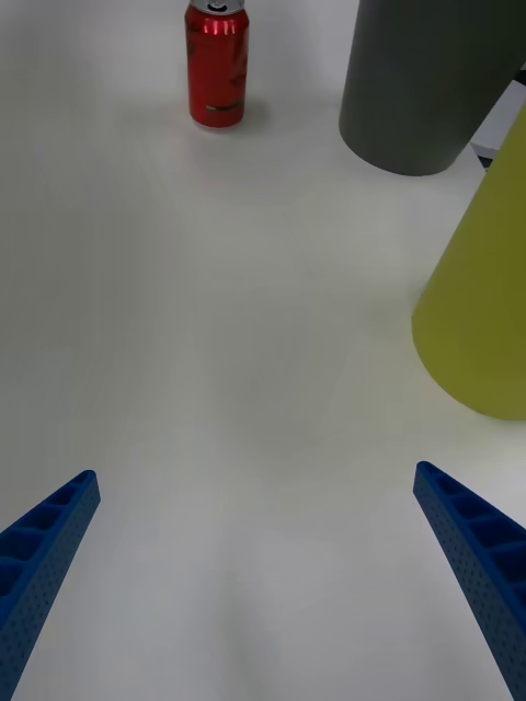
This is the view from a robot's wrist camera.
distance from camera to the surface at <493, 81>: 41 cm
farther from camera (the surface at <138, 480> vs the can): the can
